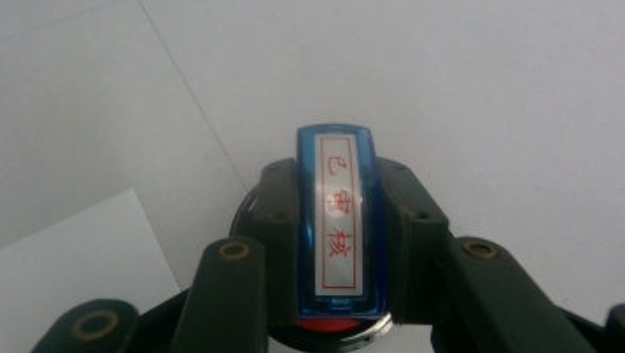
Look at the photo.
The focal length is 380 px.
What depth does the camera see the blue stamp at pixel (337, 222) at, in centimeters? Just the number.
8.5
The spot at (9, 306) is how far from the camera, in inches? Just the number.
5.1
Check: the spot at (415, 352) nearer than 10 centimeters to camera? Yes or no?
no
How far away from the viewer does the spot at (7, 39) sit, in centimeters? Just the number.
16.3
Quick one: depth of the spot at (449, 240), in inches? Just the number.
2.9
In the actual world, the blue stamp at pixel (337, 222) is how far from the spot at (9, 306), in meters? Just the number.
0.124
